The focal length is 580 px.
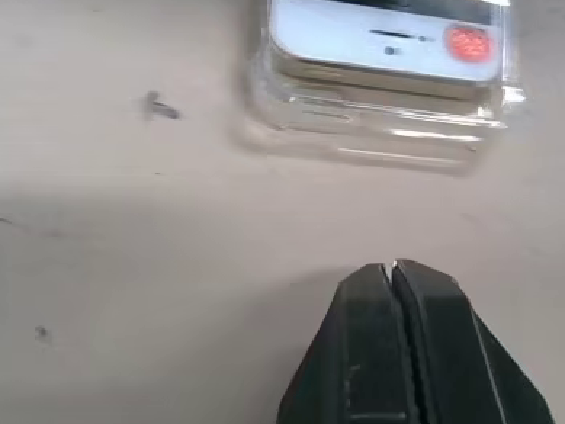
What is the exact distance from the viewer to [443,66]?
0.121 m

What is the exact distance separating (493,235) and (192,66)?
70mm

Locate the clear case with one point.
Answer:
(375, 129)

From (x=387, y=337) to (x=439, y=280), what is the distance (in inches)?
0.71

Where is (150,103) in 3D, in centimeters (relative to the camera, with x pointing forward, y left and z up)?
(11.8, 2.6, 2.1)

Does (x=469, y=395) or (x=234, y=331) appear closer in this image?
(x=469, y=395)

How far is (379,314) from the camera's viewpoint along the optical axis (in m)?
0.073

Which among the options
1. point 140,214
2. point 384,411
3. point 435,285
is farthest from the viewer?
point 140,214

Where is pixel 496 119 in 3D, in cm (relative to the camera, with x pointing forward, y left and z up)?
(12.4, -4.6, 2.0)

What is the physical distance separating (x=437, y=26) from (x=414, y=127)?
0.023 m

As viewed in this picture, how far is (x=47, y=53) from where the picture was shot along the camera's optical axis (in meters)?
0.121

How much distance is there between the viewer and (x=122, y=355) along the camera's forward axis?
3.79 inches

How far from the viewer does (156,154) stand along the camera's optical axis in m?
0.114

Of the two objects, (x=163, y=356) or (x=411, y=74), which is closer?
(x=163, y=356)

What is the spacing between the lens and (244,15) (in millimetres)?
127

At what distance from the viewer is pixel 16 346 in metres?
0.097

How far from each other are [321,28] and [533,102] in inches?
1.97

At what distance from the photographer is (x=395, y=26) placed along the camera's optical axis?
0.399 ft
